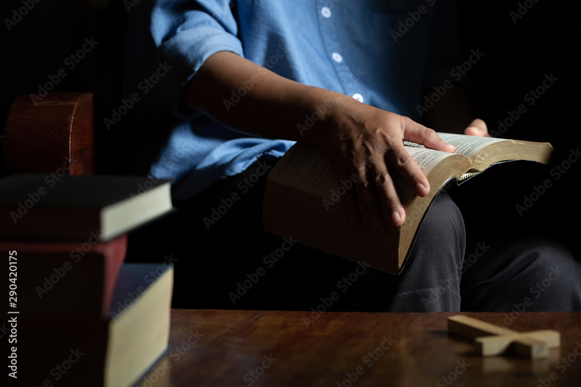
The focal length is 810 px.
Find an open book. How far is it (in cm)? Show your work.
Pixel: (321, 195)
Edges: (263, 221), (551, 151)
Apparent size = sqrt((551 - 263)^2 + (221 - 151)^2) = 296 px
Actual size ≈ 28.6 cm
Distance = focal length * actual size / apparent size = 810 * 28.6 / 296 = 78.3 cm
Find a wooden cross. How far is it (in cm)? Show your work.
Pixel: (505, 337)
Edges: (448, 327), (557, 347)
Apparent size = sqrt((557 - 448)^2 + (347 - 327)^2) = 111 px
Actual size ≈ 8.0 cm
Distance = focal length * actual size / apparent size = 810 * 8.0 / 111 = 58.4 cm
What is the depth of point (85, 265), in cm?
52.7
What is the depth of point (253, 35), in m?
0.98
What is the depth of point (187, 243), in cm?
92.5
